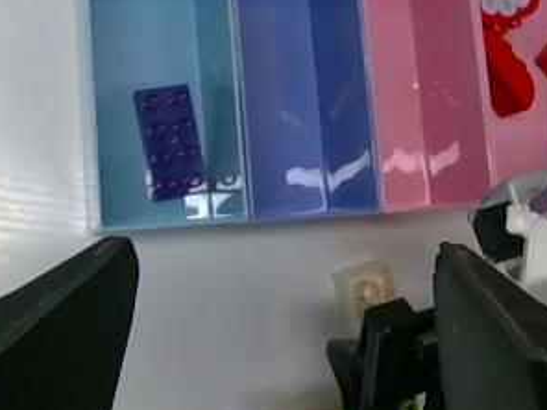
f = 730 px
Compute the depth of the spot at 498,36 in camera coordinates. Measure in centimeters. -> about 46.5 centimeters
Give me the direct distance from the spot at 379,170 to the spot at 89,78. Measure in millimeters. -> about 156 millimeters
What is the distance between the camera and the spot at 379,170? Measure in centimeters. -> about 38.9 centimeters
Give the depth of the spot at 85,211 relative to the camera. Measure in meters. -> about 0.409 meters
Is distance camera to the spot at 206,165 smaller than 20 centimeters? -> no
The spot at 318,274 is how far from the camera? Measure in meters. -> about 0.451 meters
